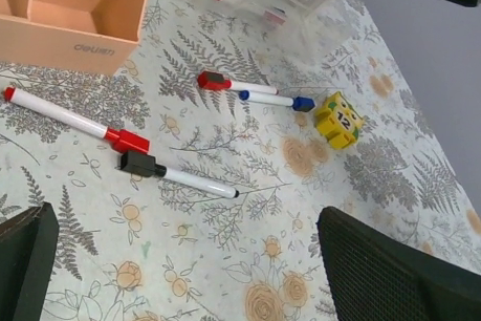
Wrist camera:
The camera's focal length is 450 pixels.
Suppose you drive the end effector forward by 6 centimeters. Would you still come up short of the red marker at x=126, y=142? Answer yes or no.
Yes
State whether the red marker at x=126, y=142 appears left or right of the gripper.
left
